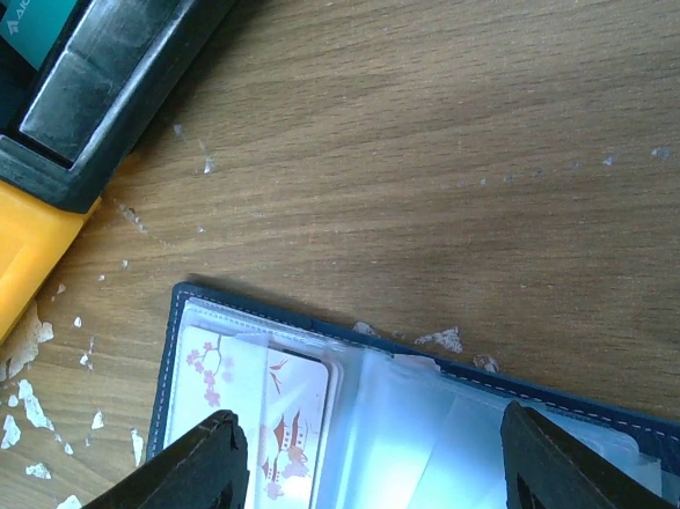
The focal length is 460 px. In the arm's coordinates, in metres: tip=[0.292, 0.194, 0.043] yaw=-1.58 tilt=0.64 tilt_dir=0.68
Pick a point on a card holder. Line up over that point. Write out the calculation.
Card holder: pixel (374, 440)
Where the gripper would land: (410, 411)
Gap right in the picture ~ -0.011 m
Gap up in the picture ~ -0.010 m
Picture right, in the arm's axes = (cos(yaw), sin(yaw)) = (cos(-1.58), sin(-1.58)) = (-0.009, -1.000)
Picture up, in the arm's axes = (-sin(yaw), cos(yaw)) = (1.000, -0.009)
Move = gap right * picture right + gap up * picture up = -0.011 * (-0.009, -1.000) + (-0.010) * (1.000, -0.009) = (-0.010, 0.011) m
Goal = tip + move = (0.292, 0.194) + (-0.010, 0.011) = (0.282, 0.205) m
Length of the move = sqrt((-0.010)**2 + 0.011**2) = 0.015 m
Lined up before the move (within 0.02 m)? 0.015 < 0.02, so yes
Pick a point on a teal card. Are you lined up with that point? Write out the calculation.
Teal card: pixel (31, 23)
Where the gripper would land: (410, 411)
Gap right in the picture ~ -0.132 m
Gap up in the picture ~ 0.125 m
Picture right, in the arm's axes = (cos(yaw), sin(yaw)) = (cos(-1.58), sin(-1.58)) = (-0.009, -1.000)
Picture up, in the arm's axes = (-sin(yaw), cos(yaw)) = (1.000, -0.009)
Move = gap right * picture right + gap up * picture up = -0.132 * (-0.009, -1.000) + 0.125 * (1.000, -0.009) = (0.126, 0.131) m
Goal = tip + move = (0.292, 0.194) + (0.126, 0.131) = (0.418, 0.325) m
Length of the move = sqrt(0.126**2 + 0.131**2) = 0.182 m
Lined up (within 0.02 m)? 0.182 >= 0.02, so no
